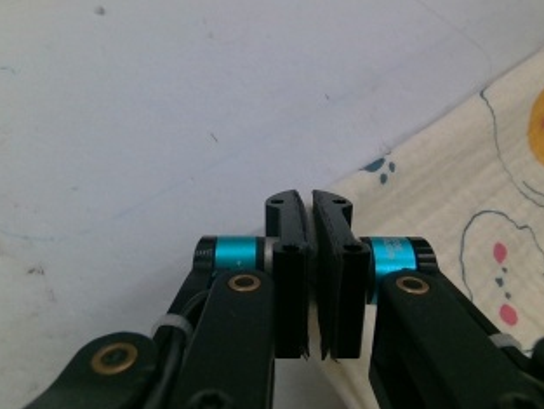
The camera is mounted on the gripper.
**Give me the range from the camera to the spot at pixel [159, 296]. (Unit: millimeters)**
Looks like 124 millimeters.

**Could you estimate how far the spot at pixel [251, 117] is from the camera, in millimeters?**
175 millimeters, roughly.

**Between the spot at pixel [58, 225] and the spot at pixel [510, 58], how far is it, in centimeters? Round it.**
The distance is about 28 centimeters.

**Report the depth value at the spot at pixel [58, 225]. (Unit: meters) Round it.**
Depth: 0.13 meters.

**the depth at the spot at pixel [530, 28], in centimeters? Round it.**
Roughly 28 centimeters from the viewpoint.

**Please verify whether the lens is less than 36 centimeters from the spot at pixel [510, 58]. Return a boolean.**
true

